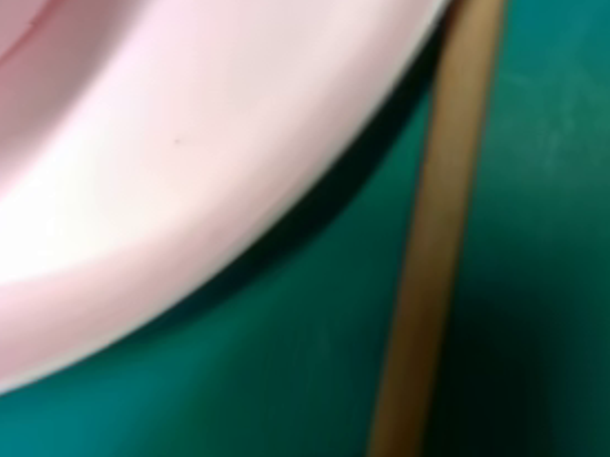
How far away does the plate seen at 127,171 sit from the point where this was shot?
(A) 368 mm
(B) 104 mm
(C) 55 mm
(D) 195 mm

B

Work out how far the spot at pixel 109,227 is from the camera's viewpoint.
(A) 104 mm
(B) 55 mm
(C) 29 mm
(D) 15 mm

A

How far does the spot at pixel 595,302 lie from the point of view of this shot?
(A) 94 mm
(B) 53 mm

A

